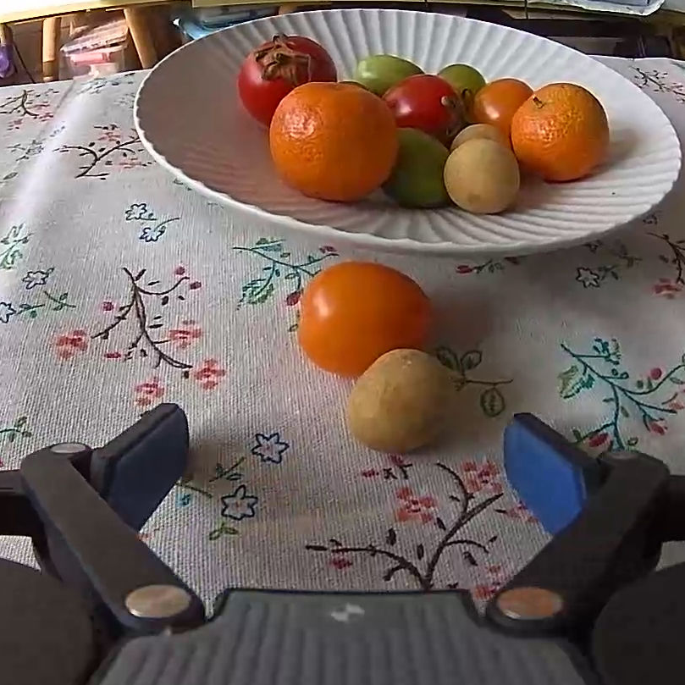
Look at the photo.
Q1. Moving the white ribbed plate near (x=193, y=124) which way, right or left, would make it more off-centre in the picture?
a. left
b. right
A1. a

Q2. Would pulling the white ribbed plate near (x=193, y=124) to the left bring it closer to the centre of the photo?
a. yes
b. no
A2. b

